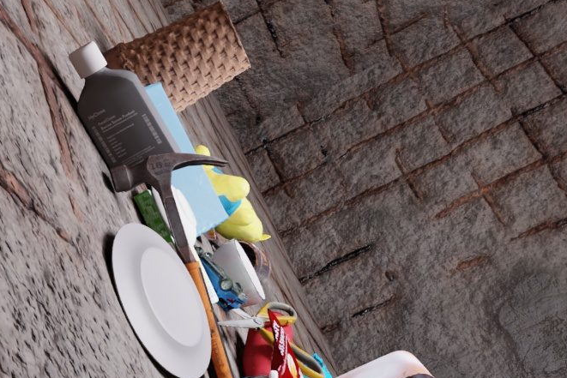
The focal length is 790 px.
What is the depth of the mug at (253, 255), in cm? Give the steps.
Endpoints: (231, 239), (267, 280)
Real span ≈ 10.3 cm
Span in pixels = √((267 - 231)² + (280 - 239)²) = 55 px
Depth = focal length · real span / span in pixels = 790 · 10.3 / 55 = 147.9 cm
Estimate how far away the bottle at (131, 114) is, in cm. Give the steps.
Endpoints: (78, 47), (144, 161)
Real span ≈ 16.0 cm
Span in pixels = √((144 - 78)² + (161 - 47)²) = 132 px
Depth = focal length · real span / span in pixels = 790 · 16.0 / 132 = 95.8 cm
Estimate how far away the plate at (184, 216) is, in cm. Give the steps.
Endpoints: (170, 186), (196, 240)
Real span ≈ 7.8 cm
Span in pixels = √((196 - 170)² + (240 - 186)²) = 60 px
Depth = focal length · real span / span in pixels = 790 · 7.8 / 60 = 102.7 cm
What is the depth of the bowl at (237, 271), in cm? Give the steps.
Endpoints: (222, 244), (263, 303)
Real span ≈ 11.7 cm
Span in pixels = √((263 - 222)² + (303 - 244)²) = 72 px
Depth = focal length · real span / span in pixels = 790 · 11.7 / 72 = 128.4 cm
